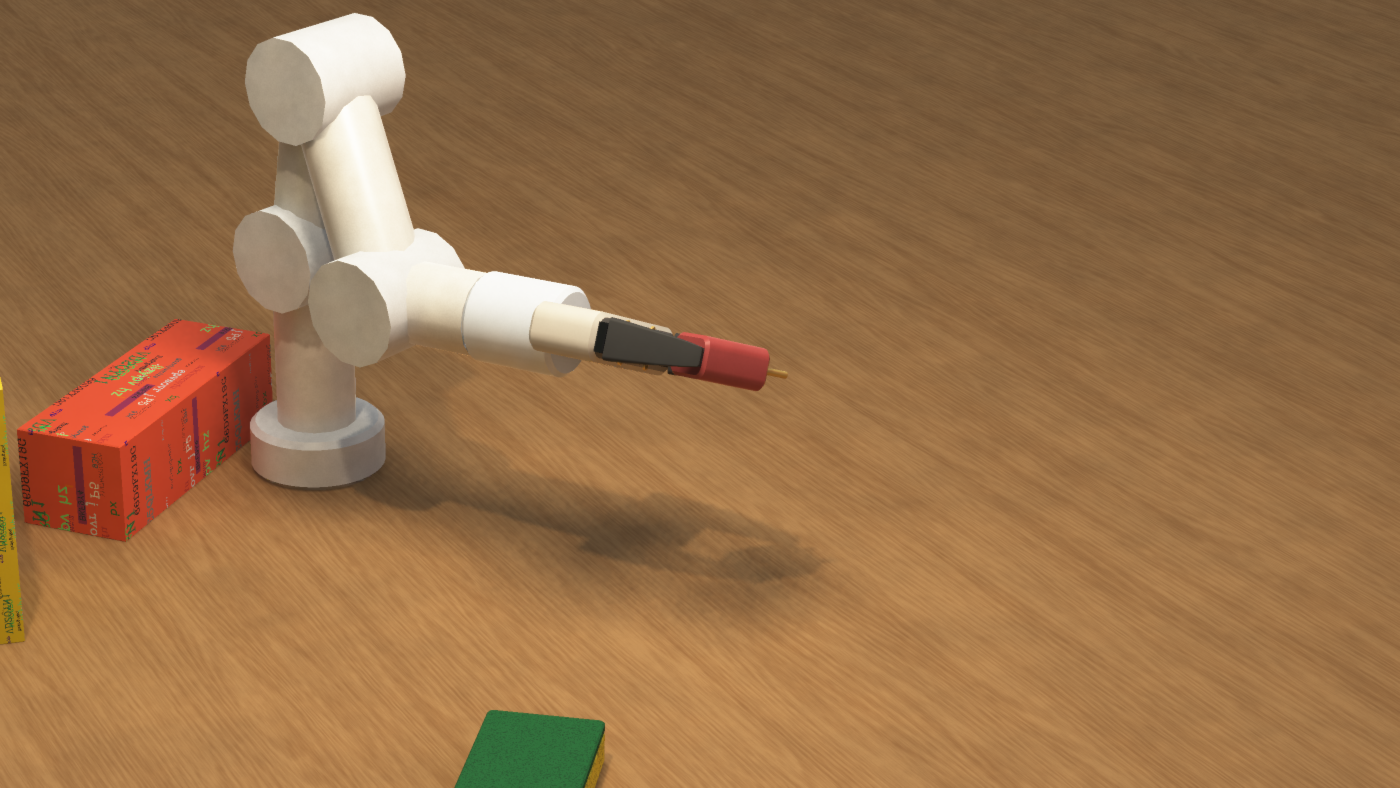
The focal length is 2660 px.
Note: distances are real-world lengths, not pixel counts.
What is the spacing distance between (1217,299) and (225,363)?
81.2 centimetres

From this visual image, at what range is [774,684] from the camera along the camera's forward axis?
1.55m

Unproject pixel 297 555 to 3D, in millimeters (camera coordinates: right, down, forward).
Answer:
(-255, 102, 1686)

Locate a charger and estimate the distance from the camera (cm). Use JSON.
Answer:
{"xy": [729, 363], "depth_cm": 154.6}

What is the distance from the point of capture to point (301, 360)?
175.3cm

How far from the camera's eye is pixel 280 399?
1777mm

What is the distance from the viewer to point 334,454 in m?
1.76

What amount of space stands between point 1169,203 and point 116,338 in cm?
92.8

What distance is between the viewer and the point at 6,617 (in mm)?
1565

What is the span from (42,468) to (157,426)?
7.7 centimetres

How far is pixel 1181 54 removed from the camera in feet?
9.11

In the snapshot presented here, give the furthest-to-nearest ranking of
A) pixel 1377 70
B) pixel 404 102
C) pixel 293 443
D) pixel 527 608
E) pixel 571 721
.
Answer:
pixel 1377 70
pixel 404 102
pixel 293 443
pixel 527 608
pixel 571 721

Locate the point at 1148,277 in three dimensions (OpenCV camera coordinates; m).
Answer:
(0.367, -0.095, 2.176)

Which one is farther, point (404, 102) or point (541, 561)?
point (404, 102)

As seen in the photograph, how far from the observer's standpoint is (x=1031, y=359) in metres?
2.01

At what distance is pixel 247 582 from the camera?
1651 mm

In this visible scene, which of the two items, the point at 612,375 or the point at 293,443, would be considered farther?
the point at 612,375

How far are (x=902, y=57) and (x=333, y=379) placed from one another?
3.706 feet
